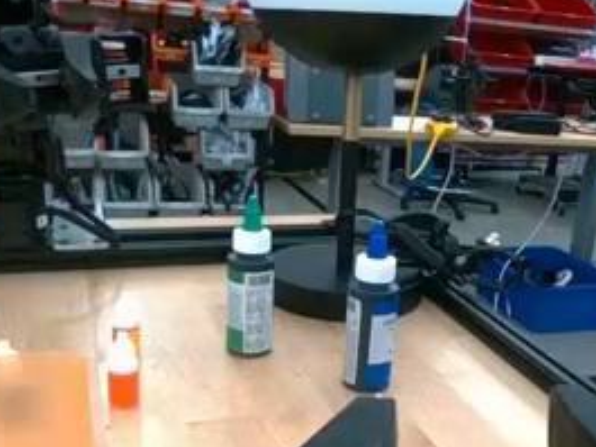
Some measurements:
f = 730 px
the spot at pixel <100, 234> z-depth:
758 millimeters
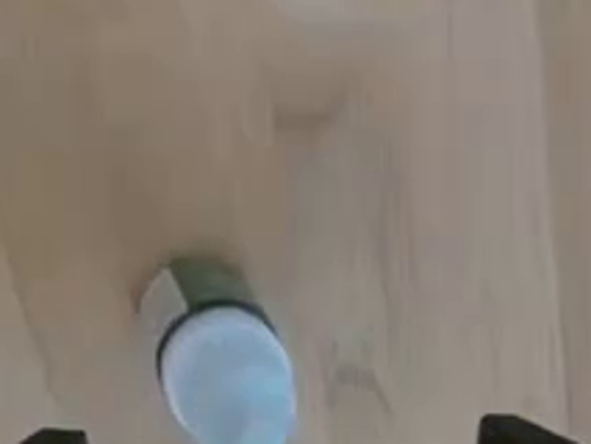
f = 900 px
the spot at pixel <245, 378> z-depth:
118 millimeters
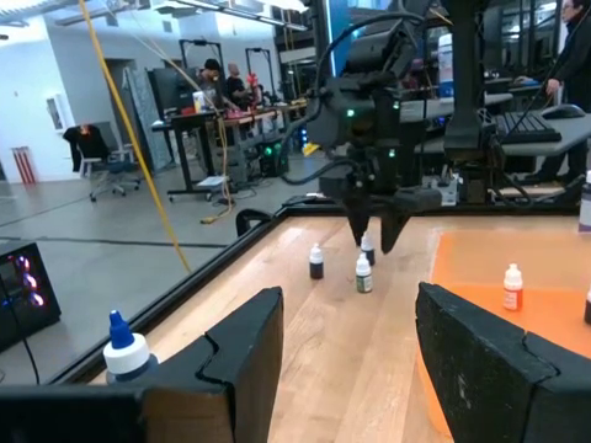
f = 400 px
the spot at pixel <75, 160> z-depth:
4956 millimeters
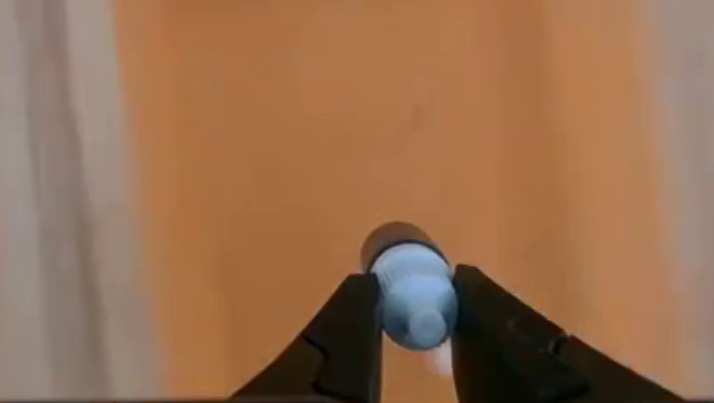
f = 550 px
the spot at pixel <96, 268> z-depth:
237 millimeters
